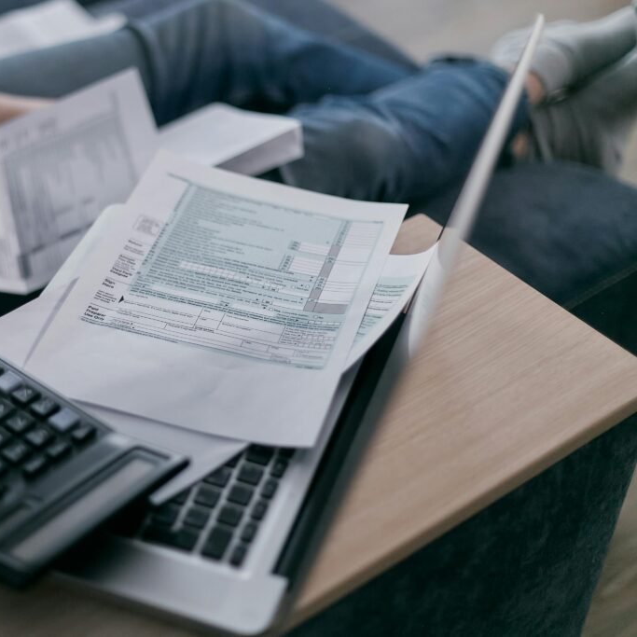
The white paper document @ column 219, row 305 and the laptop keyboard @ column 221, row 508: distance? about 7.4 in
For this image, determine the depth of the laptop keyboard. about 35.1 in
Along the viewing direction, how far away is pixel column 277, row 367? about 38.4 in
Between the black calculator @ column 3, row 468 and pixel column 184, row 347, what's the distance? about 7.0 in
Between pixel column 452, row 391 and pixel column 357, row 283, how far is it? about 4.6 in
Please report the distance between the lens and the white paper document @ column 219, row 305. about 40.1 in
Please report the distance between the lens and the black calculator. about 35.3 in
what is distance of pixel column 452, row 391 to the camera about 37.7 in
